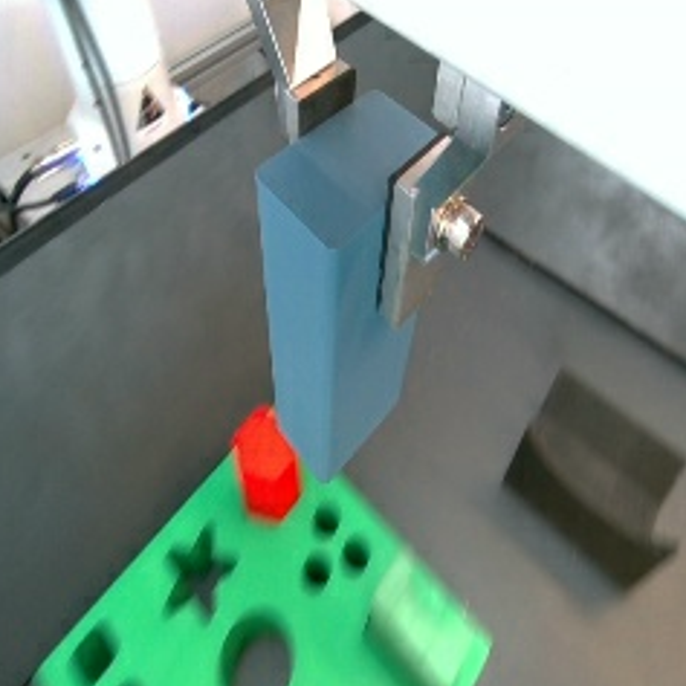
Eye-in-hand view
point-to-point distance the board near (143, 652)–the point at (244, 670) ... 80mm
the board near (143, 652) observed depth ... 317mm
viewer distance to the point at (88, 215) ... 374mm
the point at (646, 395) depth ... 489mm
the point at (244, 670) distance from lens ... 354mm
